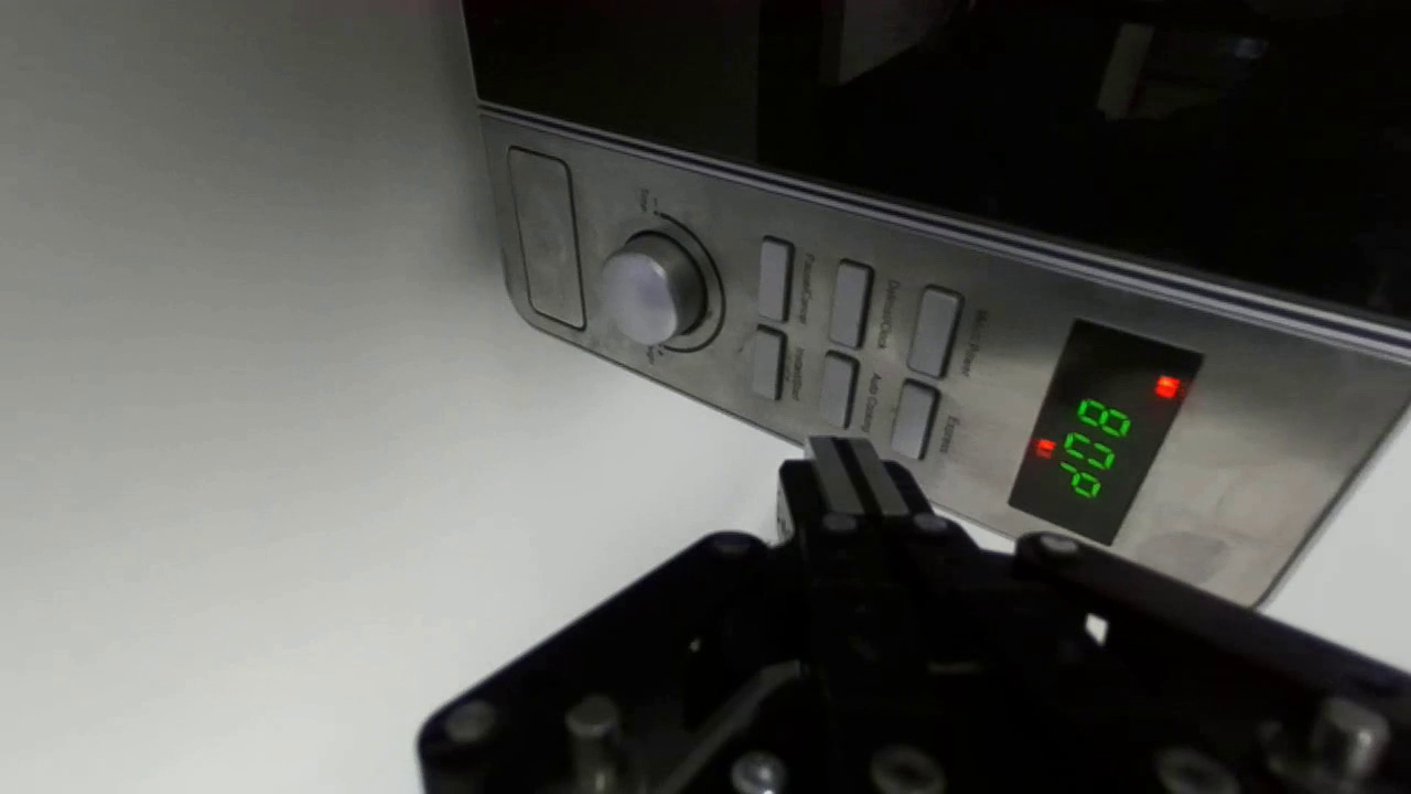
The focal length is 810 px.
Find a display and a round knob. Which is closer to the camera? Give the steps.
Display: pixel (1119, 387), depth ≈ 16.7 cm
Round knob: pixel (654, 285), depth ≈ 22.2 cm
Depths: 16.7 < 22.2
Closer to the camera: display
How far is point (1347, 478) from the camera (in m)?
0.15
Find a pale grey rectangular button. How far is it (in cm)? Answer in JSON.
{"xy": [854, 274], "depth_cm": 19.3}
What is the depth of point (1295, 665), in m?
0.10
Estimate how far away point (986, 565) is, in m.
0.12
